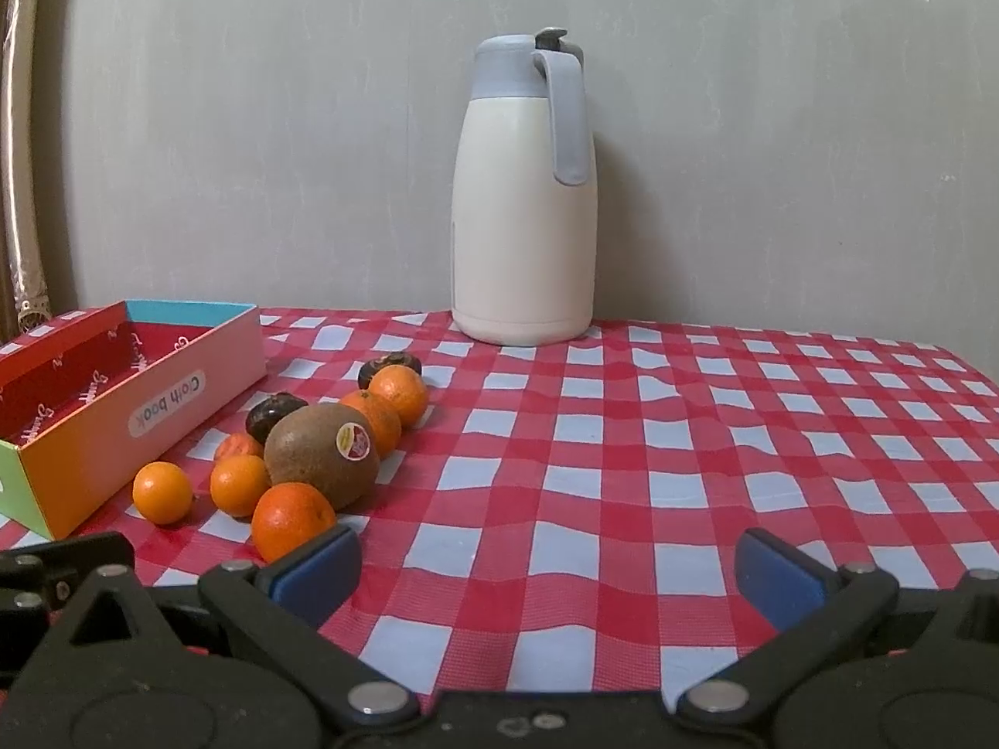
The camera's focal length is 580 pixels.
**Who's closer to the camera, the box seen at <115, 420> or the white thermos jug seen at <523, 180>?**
the box

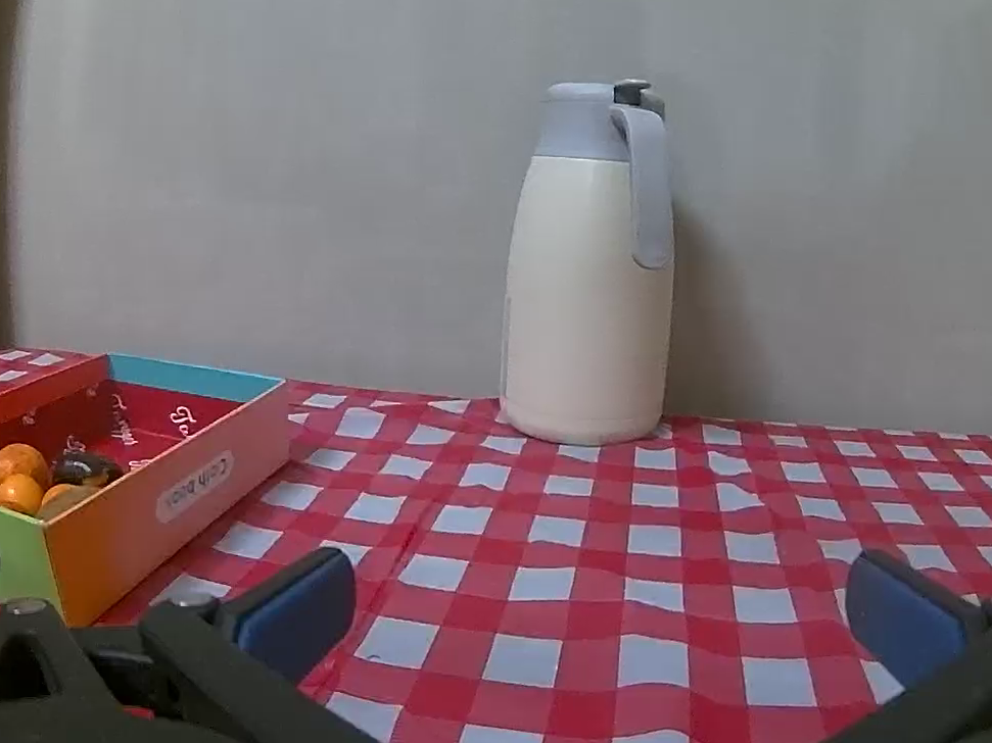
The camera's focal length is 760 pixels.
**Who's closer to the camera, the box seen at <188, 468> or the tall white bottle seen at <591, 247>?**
the box

